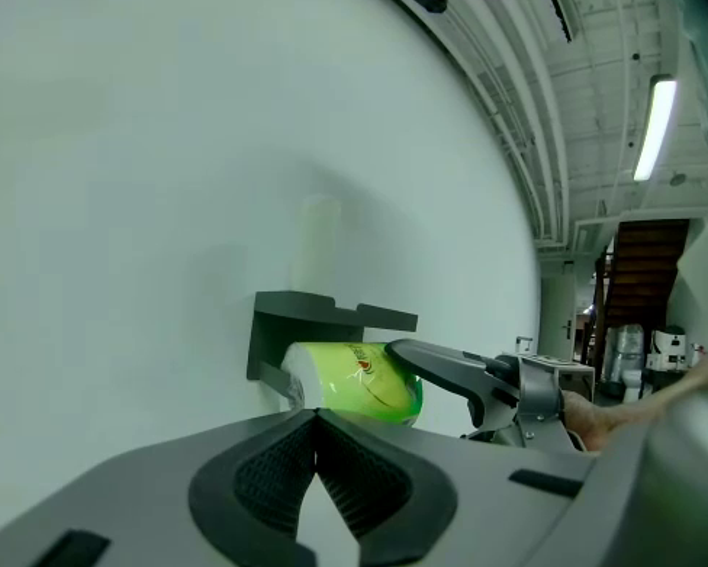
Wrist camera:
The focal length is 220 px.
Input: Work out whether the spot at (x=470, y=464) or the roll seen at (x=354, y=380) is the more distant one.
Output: the roll seen at (x=354, y=380)
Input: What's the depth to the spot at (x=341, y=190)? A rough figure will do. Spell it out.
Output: thirty centimetres
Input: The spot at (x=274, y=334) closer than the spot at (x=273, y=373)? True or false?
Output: false
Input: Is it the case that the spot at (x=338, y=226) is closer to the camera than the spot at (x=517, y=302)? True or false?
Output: true
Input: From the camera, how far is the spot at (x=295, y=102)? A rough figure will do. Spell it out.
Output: twenty-five centimetres
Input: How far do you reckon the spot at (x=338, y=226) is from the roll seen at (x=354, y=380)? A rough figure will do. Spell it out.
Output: twenty-one centimetres
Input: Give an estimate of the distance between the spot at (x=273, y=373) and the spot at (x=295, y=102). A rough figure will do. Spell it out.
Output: thirty-five centimetres
